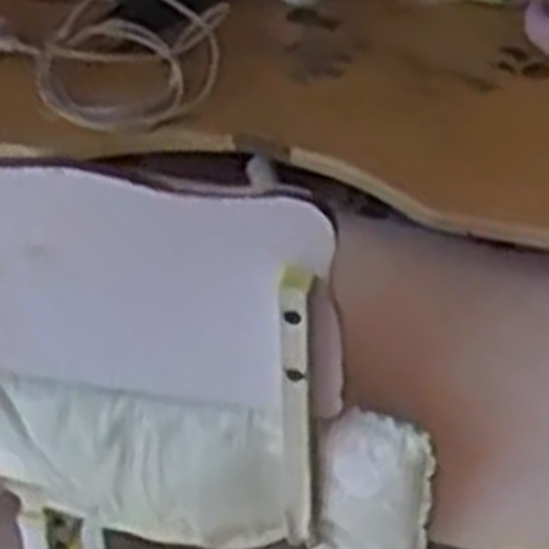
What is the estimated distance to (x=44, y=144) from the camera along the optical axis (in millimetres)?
1171

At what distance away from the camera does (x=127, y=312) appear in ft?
3.250

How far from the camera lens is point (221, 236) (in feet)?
3.075

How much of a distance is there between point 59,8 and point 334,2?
0.258 metres

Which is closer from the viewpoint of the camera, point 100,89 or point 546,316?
point 546,316

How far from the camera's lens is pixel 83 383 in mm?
1036

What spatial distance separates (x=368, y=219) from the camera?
1235mm

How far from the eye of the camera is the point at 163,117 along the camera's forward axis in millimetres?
1191

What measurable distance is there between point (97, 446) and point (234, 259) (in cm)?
21.0

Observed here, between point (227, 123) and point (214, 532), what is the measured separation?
1.109ft

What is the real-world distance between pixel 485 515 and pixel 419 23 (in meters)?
0.513

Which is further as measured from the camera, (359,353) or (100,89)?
(100,89)

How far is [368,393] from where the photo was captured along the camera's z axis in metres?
0.974

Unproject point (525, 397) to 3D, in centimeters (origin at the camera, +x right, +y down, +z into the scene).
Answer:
(19.3, 9.4, 105.6)

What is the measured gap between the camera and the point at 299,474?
3.356ft

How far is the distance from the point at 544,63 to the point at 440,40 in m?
0.112

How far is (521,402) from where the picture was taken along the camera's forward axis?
1.056m

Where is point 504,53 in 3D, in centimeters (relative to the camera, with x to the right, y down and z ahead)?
(21.2, -20.2, 128.7)

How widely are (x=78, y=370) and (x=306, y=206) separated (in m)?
0.253

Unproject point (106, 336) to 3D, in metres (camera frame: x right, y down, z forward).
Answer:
(-0.119, 0.045, 1.005)
